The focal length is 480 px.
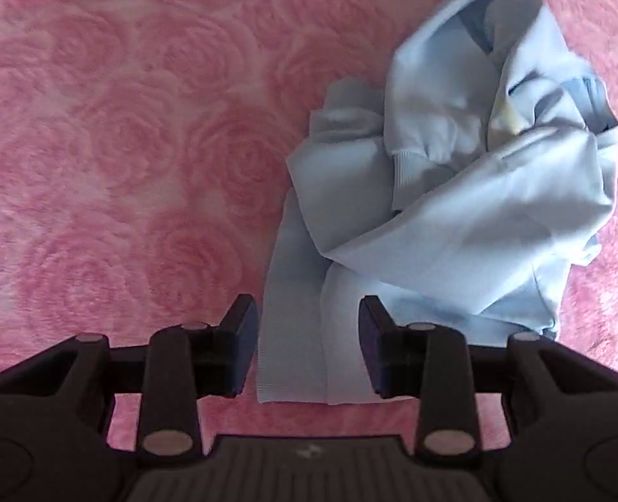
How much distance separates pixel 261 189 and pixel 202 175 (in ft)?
0.186

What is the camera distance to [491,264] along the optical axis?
0.371 m

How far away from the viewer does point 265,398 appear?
0.362m

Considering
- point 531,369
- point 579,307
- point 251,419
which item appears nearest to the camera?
point 531,369

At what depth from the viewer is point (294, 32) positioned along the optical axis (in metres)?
0.496

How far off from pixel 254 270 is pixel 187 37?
0.907 ft

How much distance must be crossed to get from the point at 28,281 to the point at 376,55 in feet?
1.415

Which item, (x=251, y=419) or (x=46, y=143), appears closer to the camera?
(x=251, y=419)

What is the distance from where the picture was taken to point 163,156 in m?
0.434

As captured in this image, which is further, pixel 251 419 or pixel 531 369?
pixel 251 419

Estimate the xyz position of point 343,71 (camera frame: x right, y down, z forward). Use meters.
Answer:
(0.037, -0.192, 0.486)

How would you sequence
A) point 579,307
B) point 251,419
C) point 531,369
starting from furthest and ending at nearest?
point 579,307 > point 251,419 > point 531,369

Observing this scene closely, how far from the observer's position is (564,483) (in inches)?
2.03

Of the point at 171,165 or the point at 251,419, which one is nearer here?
the point at 251,419

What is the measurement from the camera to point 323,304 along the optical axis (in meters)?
0.377

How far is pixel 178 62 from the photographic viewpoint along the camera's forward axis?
469mm

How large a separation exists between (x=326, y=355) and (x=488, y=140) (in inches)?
9.51

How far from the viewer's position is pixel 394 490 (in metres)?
0.056

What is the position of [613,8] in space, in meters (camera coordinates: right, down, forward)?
(0.510, -0.382, 0.594)

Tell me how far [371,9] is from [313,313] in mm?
372

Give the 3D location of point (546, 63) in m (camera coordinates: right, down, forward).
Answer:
(0.266, -0.200, 0.452)

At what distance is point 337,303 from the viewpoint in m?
0.372

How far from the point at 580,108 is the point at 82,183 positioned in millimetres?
552
